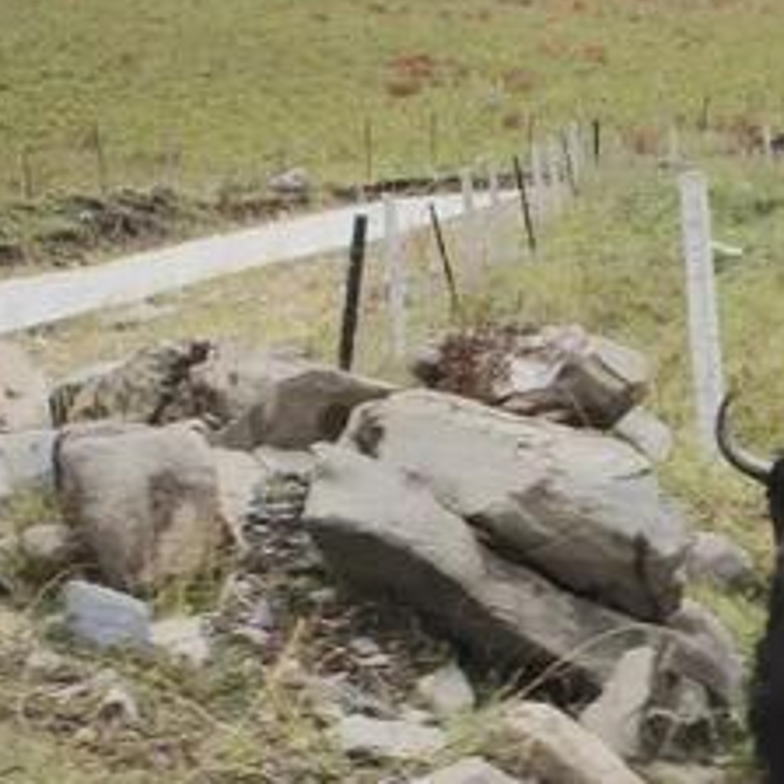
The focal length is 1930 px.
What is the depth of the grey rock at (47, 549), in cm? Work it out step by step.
Edge pixels: (17, 548), (78, 548)
Real size ≈ 25.1 cm
Size in the image = 78 - 17 = 61 px
Depth = focal length × real size / size in the image = 1930 × 25.1 / 61 = 794.1 cm
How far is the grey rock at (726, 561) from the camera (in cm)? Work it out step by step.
Edge pixels: (686, 564), (754, 564)
Real size ≈ 31.9 cm
Size in the image = 754 - 686 = 68 px
Depth = focal length × real size / size in the image = 1930 × 31.9 / 68 = 905.4 cm
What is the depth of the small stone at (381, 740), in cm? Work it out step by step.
Edge pixels: (329, 733), (446, 745)
Real size ≈ 39.0 cm
Size in the image = √((446 - 329)² + (745 - 733)²) = 118 px
Depth = focal length × real size / size in the image = 1930 × 39.0 / 118 = 637.9 cm
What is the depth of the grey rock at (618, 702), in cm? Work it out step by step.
Edge pixels: (654, 646), (593, 734)
Real size ≈ 37.1 cm
Size in the image = √((654 - 593)² + (734 - 646)²) = 107 px
Depth = focal length × real size / size in the image = 1930 × 37.1 / 107 = 669.2 cm
